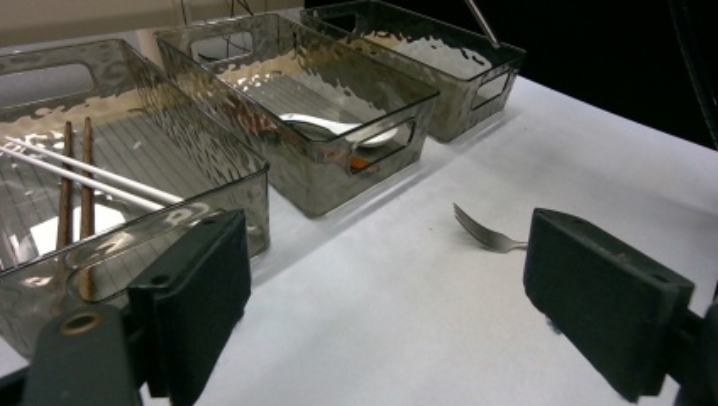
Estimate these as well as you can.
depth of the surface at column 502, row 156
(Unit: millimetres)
411
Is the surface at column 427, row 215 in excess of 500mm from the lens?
no
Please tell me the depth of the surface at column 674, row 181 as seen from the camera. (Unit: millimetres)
413
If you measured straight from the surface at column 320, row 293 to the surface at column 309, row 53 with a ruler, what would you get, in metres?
0.316
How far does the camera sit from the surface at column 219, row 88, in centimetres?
32.0
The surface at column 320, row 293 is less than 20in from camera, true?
yes
